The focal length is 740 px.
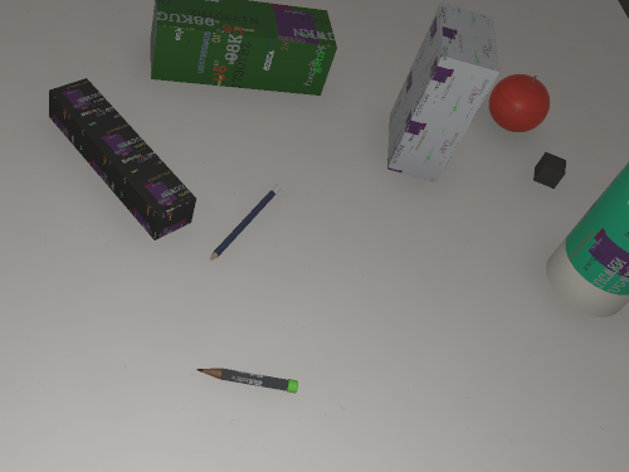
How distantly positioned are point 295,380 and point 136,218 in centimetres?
21.8

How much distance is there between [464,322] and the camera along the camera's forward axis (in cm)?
72.4

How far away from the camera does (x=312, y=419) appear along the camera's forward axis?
0.615m

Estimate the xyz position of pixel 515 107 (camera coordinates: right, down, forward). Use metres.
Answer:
(0.240, -0.154, 0.891)

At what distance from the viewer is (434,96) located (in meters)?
0.751

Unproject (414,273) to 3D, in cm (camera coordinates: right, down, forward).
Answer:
(10.0, 3.8, 74.6)

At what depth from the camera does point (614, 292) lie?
743 mm

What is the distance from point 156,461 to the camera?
558mm

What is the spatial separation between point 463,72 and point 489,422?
0.331 meters

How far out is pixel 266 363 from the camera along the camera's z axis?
0.637 m

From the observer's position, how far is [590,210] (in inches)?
29.13

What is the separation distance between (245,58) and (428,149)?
0.227m

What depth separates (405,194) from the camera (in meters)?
0.816

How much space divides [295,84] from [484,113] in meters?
0.255

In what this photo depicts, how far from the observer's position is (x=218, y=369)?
61.0 cm

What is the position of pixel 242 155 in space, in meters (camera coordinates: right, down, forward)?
(-0.078, -0.086, 0.787)

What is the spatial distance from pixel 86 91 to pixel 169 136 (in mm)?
97
